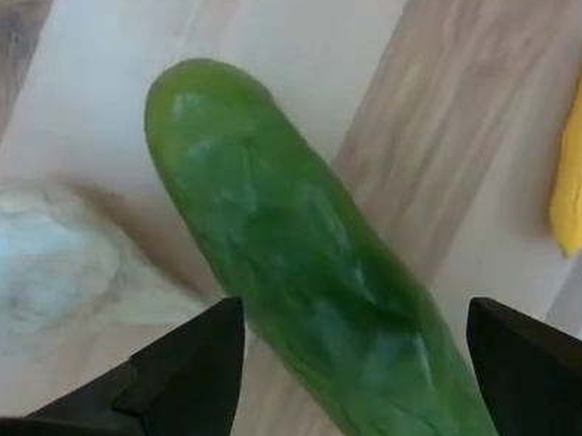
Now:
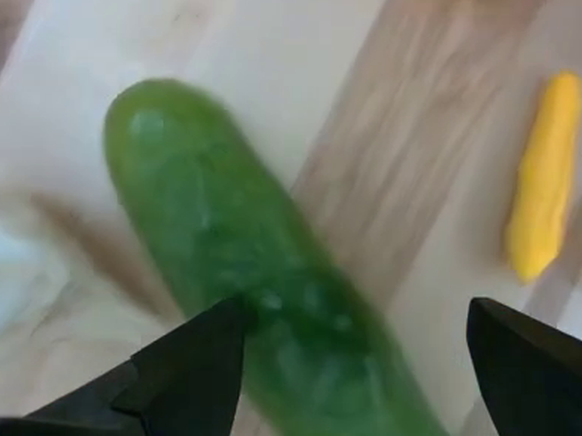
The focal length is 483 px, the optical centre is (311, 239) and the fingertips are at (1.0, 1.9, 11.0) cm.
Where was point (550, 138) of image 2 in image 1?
out of view
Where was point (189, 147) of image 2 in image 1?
[233, 130]
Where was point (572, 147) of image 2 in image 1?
out of view
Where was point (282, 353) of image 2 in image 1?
[330, 334]
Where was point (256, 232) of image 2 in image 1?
[304, 214]
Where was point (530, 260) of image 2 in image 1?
[574, 234]
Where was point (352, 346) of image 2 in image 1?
[400, 325]
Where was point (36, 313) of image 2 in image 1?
[87, 303]
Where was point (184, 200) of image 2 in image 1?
[231, 184]
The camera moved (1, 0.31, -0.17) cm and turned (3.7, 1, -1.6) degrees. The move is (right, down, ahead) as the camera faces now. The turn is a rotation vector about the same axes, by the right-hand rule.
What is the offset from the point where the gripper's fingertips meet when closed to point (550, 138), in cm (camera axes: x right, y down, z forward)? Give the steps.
In image 1: out of view, so can't triangulate
Depth ≈ 14.7 cm
Right of the camera = (x - centre x) * depth / focal length = (550 - 311) * 14.7 / 483 = 7.3 cm
Down from the camera = (y - centre y) * depth / focal length = (138 - 239) * 14.7 / 483 = -3.1 cm
From the fingertips = (right, down, depth) - fingertips = (7.3, -3.1, 14.7) - (1.0, 1.9, 11.0) = (6.3, -5.0, 3.7) cm
Is that point where the fingertips would close? no
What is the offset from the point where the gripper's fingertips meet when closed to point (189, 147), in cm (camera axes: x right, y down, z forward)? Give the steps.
In image 1: (233, 130)
Lens distortion: small
Without the rotation = (233, 130) rotated by (-3.7, -1, 1.6) degrees = (228, 160)
Parallax in x = 228 - 189 = 39 px
Pixels from centre = 228 - 311 = -83 px
Depth = (focal length * move right - pixels from centre * move ahead) / parallax = (483 * 1 - (-83) * (-0.17)) / 39 = (483 - 14.11) / 39 = 468.89 / 39 = 12.0 cm
Right of the camera = (x - centre x) * depth / focal length = (189 - 311) * 12.0 / 483 = -3.0 cm
Down from the camera = (y - centre y) * depth / focal length = (147 - 239) * 12.0 / 483 = -2.3 cm
From the fingertips = (right, down, depth) - fingertips = (-3.0, -2.3, 12.0) - (1.0, 1.9, 11.0) = (-4.0, -4.2, 1.0) cm
Is that point where the fingertips would close? no
